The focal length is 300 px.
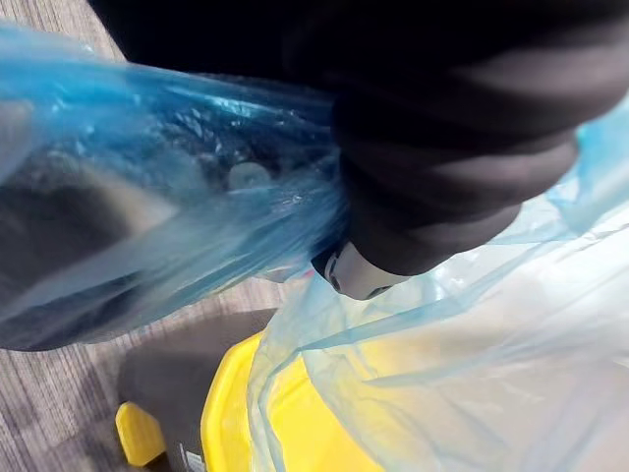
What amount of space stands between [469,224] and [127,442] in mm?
679

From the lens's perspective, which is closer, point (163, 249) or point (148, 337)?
point (163, 249)

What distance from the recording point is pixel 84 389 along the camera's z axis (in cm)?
50.6

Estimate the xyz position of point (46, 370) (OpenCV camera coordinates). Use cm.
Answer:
(-44.7, 20.3, 47.6)

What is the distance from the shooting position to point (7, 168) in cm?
4.9

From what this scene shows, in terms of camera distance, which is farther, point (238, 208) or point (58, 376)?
point (58, 376)

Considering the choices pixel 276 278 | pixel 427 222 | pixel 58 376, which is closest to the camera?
pixel 427 222

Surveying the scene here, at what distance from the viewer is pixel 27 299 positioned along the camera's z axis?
62 mm

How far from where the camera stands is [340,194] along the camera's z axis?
8.4 centimetres

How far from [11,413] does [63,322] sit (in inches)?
23.39

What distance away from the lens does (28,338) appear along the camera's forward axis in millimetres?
96

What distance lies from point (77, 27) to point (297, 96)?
79.8cm

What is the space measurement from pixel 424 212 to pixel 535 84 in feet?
0.092

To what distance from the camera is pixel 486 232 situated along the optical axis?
0.074 metres

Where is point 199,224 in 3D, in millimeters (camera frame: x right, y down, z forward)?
(-29, -5, 69)

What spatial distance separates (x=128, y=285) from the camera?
2.88 inches

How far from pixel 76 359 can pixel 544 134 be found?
68.0 cm

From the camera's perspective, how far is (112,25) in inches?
2.59

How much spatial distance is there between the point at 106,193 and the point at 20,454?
0.656 metres

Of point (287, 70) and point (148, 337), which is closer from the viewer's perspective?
point (287, 70)

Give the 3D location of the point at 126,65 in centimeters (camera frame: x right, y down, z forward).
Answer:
(-3.7, -3.4, 5.5)

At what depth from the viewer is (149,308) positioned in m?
0.091

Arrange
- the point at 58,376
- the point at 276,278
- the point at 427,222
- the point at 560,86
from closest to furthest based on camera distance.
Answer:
1. the point at 560,86
2. the point at 427,222
3. the point at 276,278
4. the point at 58,376
